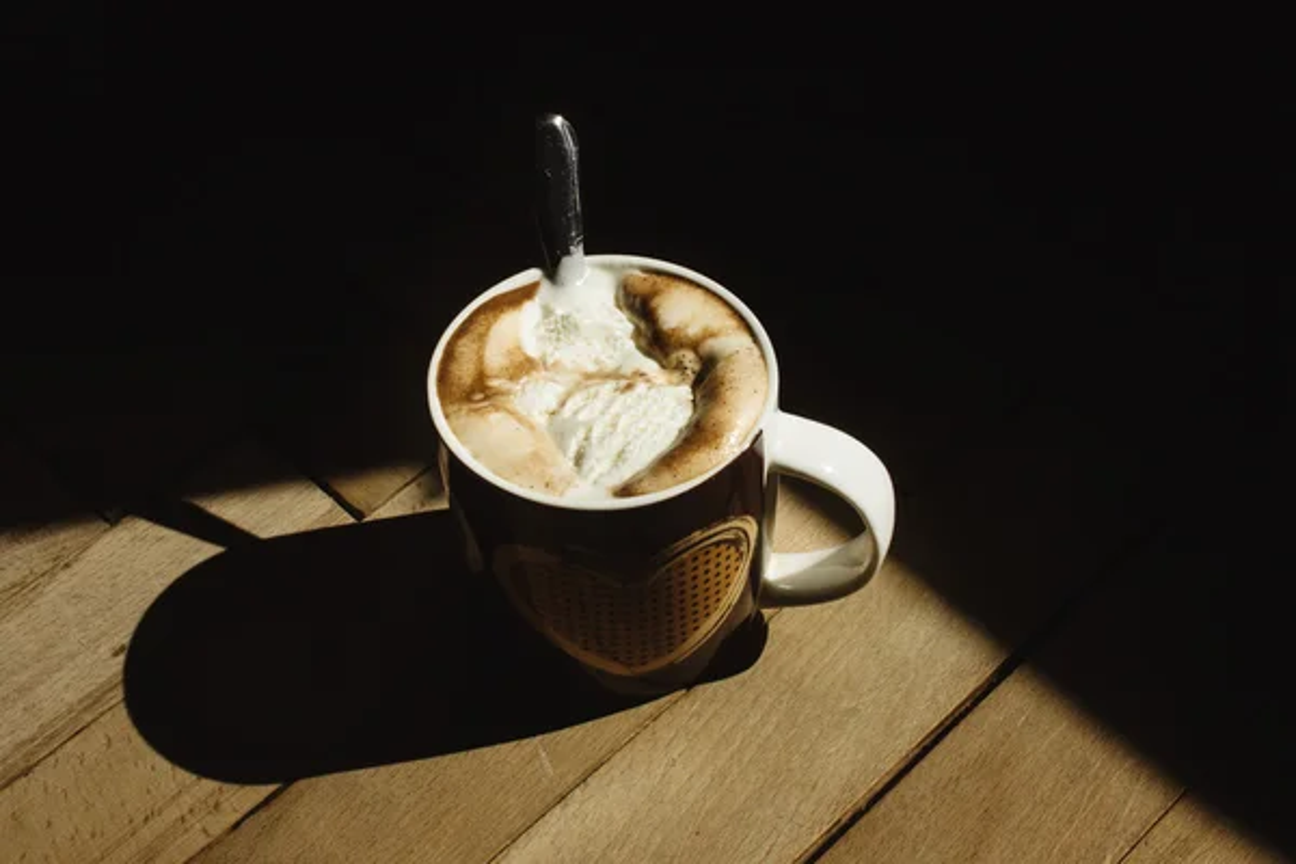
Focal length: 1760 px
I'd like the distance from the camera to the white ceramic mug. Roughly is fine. 17 inches.
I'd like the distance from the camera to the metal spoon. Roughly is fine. 17 inches.
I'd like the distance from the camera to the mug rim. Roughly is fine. 16 inches.
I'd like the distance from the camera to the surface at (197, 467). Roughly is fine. 21 inches.
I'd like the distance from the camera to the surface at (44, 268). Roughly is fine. 23 inches.
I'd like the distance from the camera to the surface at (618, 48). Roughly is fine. 26 inches.
